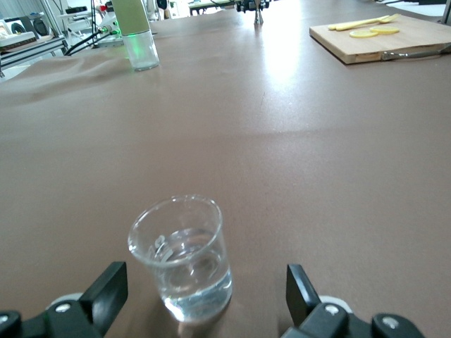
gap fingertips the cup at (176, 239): 27 millimetres.
